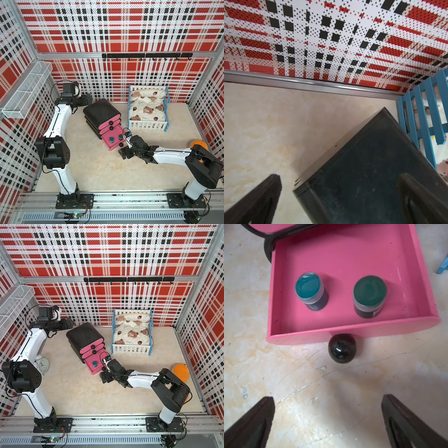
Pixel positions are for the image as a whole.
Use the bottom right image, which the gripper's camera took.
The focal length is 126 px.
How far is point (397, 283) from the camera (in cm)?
15.5
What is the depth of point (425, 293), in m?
0.118
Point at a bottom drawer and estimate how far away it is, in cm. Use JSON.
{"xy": [378, 329], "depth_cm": 12.6}
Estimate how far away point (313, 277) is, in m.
0.150
